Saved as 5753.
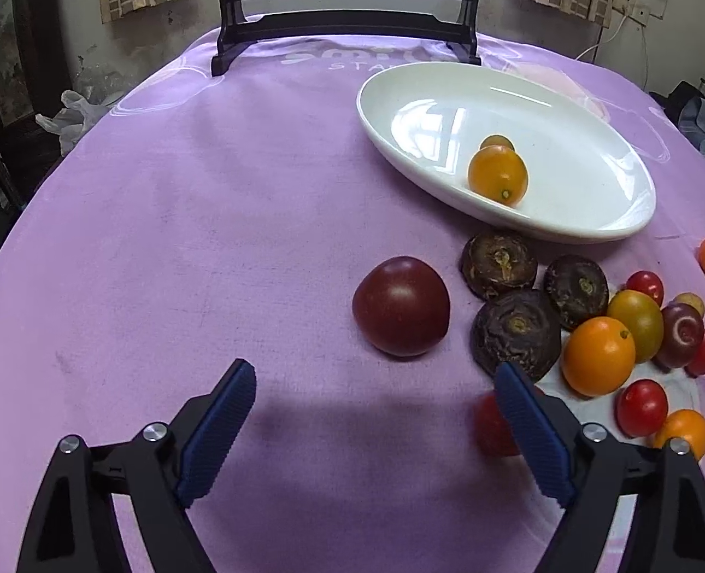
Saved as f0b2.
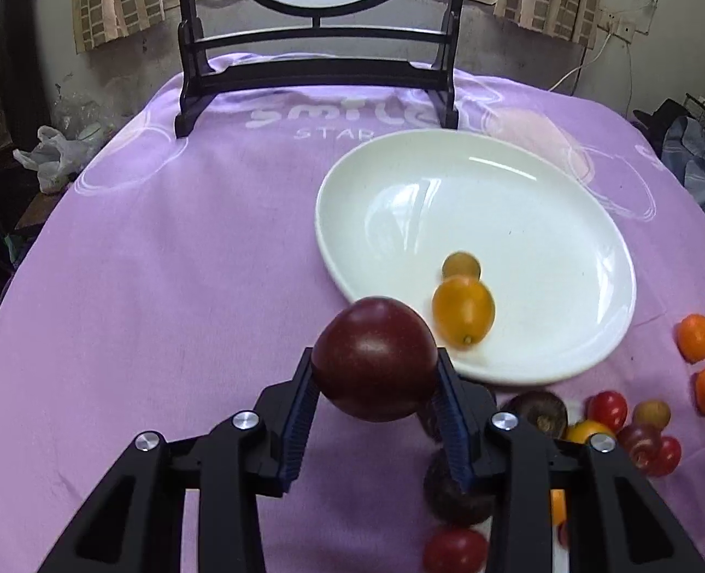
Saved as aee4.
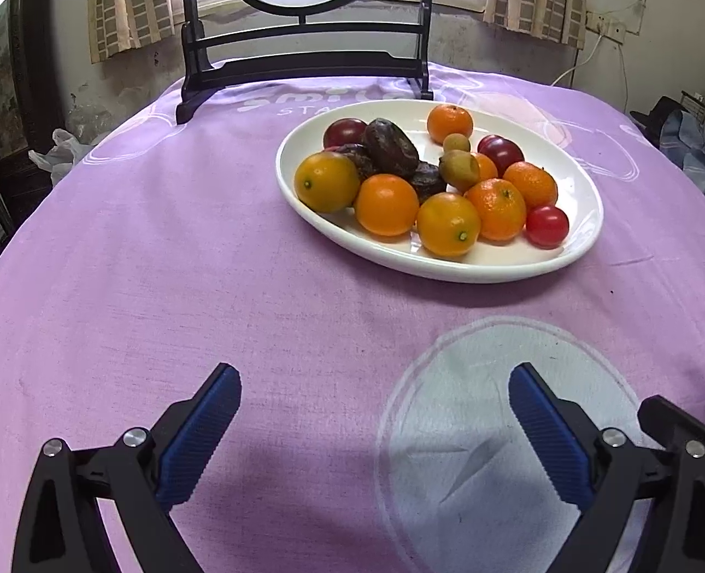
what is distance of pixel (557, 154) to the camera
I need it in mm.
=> around 252 millimetres
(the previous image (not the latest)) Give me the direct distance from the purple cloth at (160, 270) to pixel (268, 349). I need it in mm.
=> around 110 millimetres
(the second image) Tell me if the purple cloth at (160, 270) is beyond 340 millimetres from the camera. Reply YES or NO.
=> NO
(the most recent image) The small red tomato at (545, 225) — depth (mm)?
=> around 187 millimetres
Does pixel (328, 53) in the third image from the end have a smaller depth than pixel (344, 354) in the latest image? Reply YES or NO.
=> NO
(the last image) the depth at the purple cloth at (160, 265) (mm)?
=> around 203 millimetres
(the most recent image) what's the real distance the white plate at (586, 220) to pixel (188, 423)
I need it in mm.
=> around 255 millimetres
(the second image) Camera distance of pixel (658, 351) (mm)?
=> around 190 millimetres
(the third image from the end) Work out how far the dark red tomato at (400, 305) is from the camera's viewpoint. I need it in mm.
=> around 126 millimetres
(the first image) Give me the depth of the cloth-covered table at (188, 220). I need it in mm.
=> around 194 millimetres
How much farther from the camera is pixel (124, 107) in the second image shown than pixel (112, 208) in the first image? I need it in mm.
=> 683 millimetres
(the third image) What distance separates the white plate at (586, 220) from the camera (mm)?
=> around 195 millimetres
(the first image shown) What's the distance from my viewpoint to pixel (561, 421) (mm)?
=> around 72 millimetres
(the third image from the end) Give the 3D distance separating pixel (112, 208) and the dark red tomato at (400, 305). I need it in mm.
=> around 223 millimetres
